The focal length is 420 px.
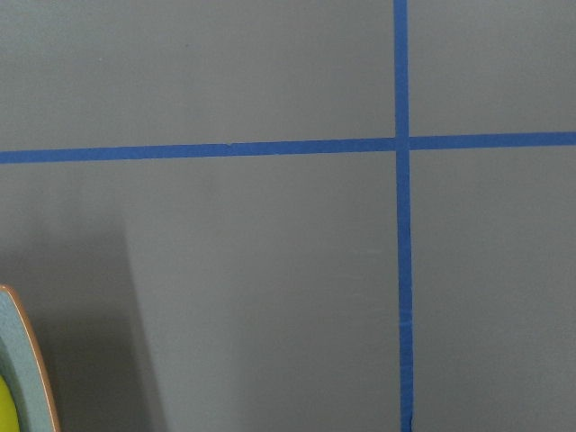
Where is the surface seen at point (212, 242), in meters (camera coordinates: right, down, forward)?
(-0.059, 0.020, 0.330)

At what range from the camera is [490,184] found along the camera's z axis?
1.030 feet

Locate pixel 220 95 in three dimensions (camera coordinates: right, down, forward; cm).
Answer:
(-5.2, -9.5, 32.6)

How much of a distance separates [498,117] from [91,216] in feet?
1.067

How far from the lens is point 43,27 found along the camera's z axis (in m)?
0.335

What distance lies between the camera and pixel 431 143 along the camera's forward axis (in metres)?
0.316

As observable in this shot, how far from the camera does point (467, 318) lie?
0.318 metres

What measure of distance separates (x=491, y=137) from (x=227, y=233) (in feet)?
0.702

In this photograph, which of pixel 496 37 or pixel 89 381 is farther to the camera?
pixel 89 381

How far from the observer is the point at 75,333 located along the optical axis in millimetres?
341

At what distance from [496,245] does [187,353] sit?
25.4cm

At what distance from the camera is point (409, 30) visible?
31.4cm

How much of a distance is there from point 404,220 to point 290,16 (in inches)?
7.04

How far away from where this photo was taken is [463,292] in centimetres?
31.8

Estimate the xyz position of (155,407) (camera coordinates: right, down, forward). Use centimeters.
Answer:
(-10.7, 15.4, 33.8)

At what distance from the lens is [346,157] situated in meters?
0.321

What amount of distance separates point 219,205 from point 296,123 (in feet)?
0.288

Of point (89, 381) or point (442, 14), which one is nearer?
point (442, 14)

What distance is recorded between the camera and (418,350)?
0.321 m

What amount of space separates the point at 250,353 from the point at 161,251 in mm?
108
